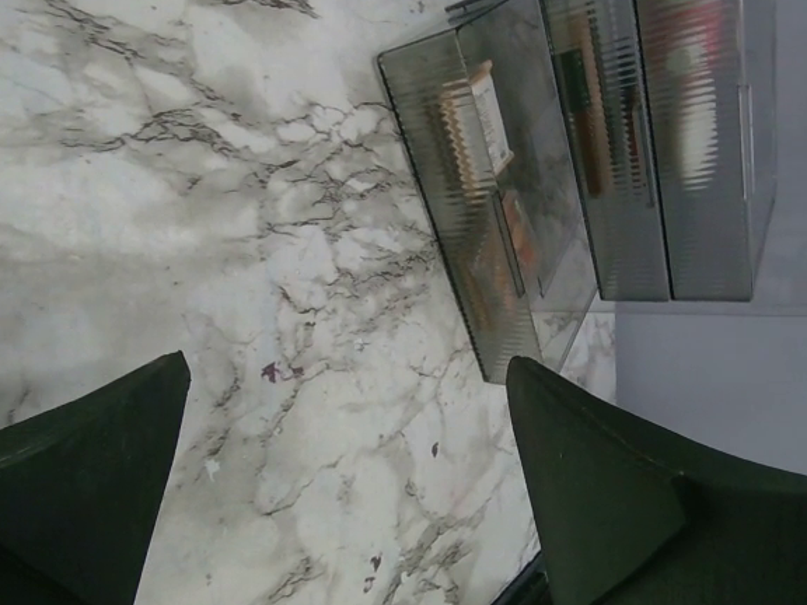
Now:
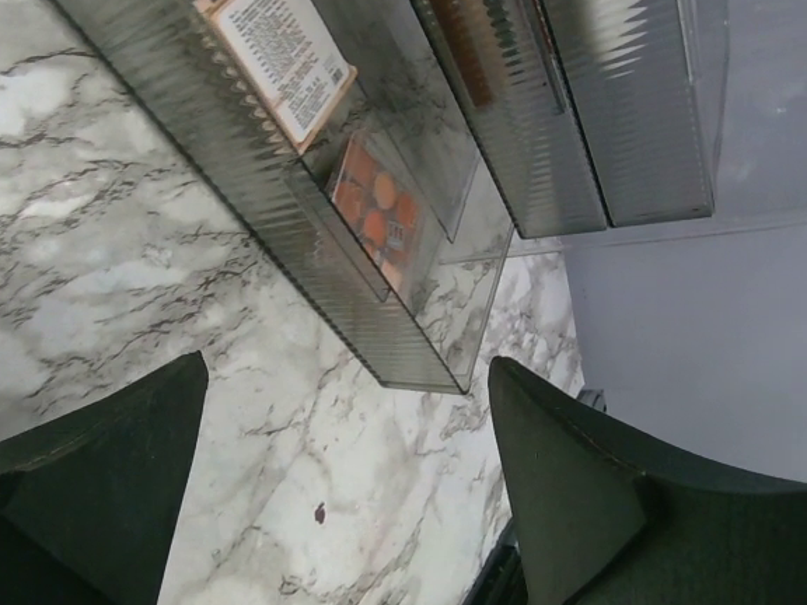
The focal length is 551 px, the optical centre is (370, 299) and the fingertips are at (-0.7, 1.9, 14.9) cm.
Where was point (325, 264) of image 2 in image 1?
[477, 268]
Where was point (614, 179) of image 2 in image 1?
[680, 263]
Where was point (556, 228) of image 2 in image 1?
[631, 294]
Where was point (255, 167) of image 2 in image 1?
[447, 194]
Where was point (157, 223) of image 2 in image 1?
[396, 212]
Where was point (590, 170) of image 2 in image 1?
[664, 252]
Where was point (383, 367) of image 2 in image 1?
[489, 363]
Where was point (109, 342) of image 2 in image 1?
[363, 271]
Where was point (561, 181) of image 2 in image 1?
[640, 258]
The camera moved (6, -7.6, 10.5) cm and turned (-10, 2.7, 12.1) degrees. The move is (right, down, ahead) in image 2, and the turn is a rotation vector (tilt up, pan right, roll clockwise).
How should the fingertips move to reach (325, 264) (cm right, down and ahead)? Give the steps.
Same point in image 1: (477, 268)
Lens distortion: small
Corrected for the turn = (477, 268) rotated by (10, -2.7, -12.1) degrees = (434, 151)
Parallax in y = 151 - 264 = -113 px
Pixels from centre = 151 - 299 = -148 px
Depth = (focal length * move down - pixels from centre * move ahead) / parallax = (551 * (-7.6) - (-148) * 10.5) / (-113) = (-4187.6 - (-1554)) / (-113) = -2633.6 / (-113) = 23.3 cm
Right of the camera = (x - centre x) * depth / focal length = (325 - 370) * 23.3 / 551 = -1.9 cm
Down from the camera = (y - centre y) * depth / focal length = (264 - 299) * 23.3 / 551 = -1.5 cm
From the fingertips = (right, down, depth) - fingertips = (-1.9, -1.5, 23.3) - (-0.7, 1.9, 14.9) = (-1.2, -3.4, 8.4) cm
Between the fingers? no
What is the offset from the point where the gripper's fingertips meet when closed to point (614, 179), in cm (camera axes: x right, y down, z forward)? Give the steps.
Same point in image 1: (680, 263)
Lens distortion: small
Corrected for the turn = (680, 263) rotated by (10, -2.7, -12.1) degrees = (633, 104)
Parallax in y = 104 - 179 = -75 px
Pixels from centre = 104 - 299 = -195 px
Depth = (focal length * move down - pixels from centre * move ahead) / parallax = (551 * (-7.6) - (-195) * 10.5) / (-75) = (-4187.6 - (-2047.5)) / (-75) = -2140.1 / (-75) = 28.5 cm
Right of the camera = (x - centre x) * depth / focal length = (614 - 370) * 28.5 / 551 = 12.6 cm
Down from the camera = (y - centre y) * depth / focal length = (179 - 299) * 28.5 / 551 = -6.2 cm
From the fingertips = (right, down, depth) - fingertips = (12.6, -6.2, 28.5) - (-0.7, 1.9, 14.9) = (13.3, -8.1, 13.6) cm
Between the fingers? no
